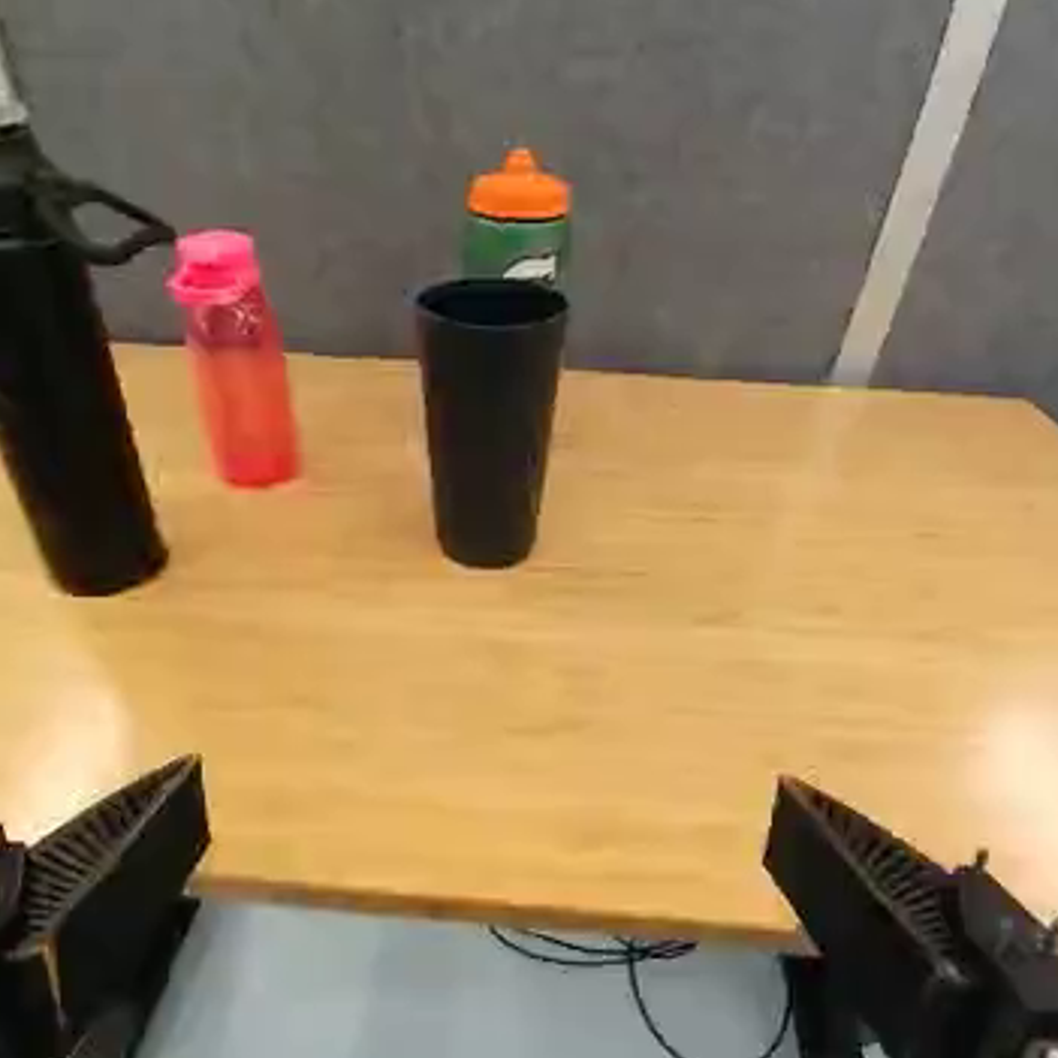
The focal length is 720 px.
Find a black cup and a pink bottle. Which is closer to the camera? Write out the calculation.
Black cup: at (489, 333), depth ≈ 38.2 cm
Pink bottle: at (233, 339), depth ≈ 49.7 cm
Compare the depths: 38.2 < 49.7
Closer to the camera: black cup
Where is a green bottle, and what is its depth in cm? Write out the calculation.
Position in the image: (522, 206)
Edges: (470, 209), (568, 220)
Size in pixels = √((568 - 470)² + (220 - 209)²) = 99 px
Physical size ≈ 6.7 cm
Depth = focal length × physical size / size in pixels = 720 × 6.7 / 99 = 48.7 cm
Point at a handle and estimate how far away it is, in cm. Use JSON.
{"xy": [58, 191], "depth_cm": 32.7}
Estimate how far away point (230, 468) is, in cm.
56.3
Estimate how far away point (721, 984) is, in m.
0.935
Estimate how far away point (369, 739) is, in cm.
38.6
